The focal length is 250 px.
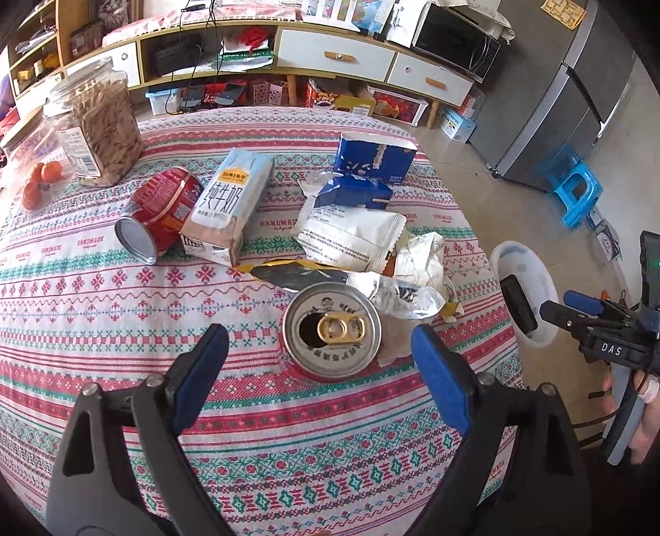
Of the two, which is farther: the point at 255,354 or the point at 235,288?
the point at 235,288

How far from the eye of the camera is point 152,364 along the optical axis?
0.151 metres

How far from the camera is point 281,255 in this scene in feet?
0.745

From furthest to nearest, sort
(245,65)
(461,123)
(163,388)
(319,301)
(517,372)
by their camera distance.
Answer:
1. (461,123)
2. (245,65)
3. (517,372)
4. (319,301)
5. (163,388)

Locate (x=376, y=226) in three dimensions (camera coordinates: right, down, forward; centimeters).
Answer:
(4.7, -2.6, 20.1)

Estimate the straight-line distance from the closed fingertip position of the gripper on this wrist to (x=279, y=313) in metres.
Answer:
0.076

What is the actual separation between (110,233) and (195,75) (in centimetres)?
86.0

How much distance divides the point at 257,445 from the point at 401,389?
0.121 metres

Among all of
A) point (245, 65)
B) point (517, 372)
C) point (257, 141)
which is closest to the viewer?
point (517, 372)

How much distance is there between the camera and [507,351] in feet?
0.729

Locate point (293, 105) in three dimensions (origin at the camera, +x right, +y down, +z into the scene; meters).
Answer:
(-0.112, -0.675, 0.966)

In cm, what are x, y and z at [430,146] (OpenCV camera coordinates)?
(53.9, -54.4, 105.9)

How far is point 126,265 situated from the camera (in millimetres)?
182

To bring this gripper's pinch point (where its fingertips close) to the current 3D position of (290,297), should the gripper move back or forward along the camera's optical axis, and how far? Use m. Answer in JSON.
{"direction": "forward", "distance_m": 0.077}

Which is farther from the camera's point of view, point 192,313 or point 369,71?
point 369,71

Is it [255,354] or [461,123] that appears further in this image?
[461,123]

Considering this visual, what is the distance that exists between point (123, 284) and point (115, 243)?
50 mm

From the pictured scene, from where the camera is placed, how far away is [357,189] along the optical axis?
7.72 inches

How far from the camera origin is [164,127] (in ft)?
0.934

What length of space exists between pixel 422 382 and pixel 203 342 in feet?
0.593

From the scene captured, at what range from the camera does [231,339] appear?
0.589ft

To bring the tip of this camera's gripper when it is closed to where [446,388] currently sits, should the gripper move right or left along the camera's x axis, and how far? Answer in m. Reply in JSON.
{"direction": "right", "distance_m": 0.044}

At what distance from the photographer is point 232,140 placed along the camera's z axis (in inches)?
11.67

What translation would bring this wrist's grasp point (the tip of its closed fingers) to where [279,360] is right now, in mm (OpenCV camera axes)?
(-30, 41, 48)

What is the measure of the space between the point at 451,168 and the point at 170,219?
116.7 cm

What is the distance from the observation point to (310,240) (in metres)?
0.219

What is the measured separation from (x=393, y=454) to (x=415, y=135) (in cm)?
128.1
